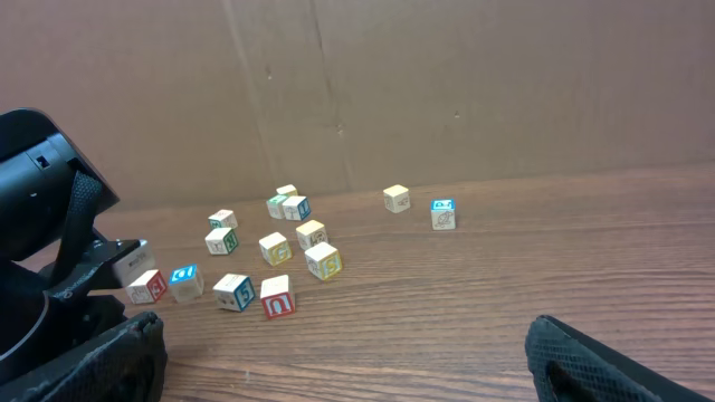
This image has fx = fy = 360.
- Is it true or false that the cream cube at x=324, y=260 lies on the side of the blue-faced cube at x=442, y=206 opposite the right?
- True
- If the arm swaps the places of the blue-faced cube at x=442, y=206 and the cream cube at x=324, y=260, which way does the cream cube at x=324, y=260 travel in the image, right or left?
- Right
